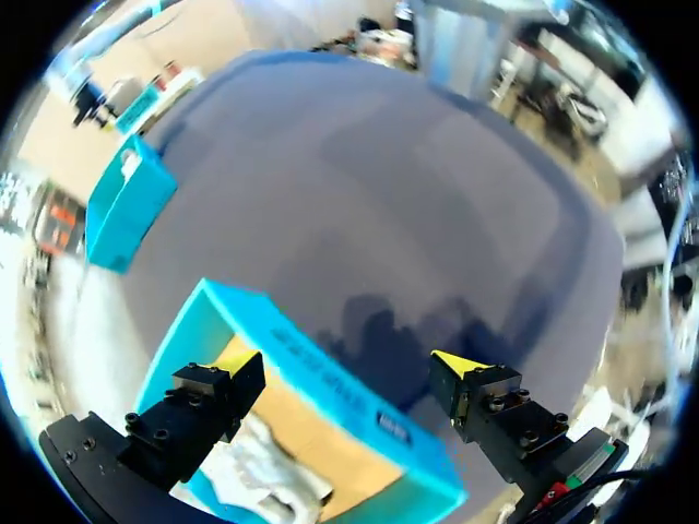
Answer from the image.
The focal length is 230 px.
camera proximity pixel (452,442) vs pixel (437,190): pixel (452,442)
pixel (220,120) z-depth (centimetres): 50
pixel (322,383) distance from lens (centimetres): 21
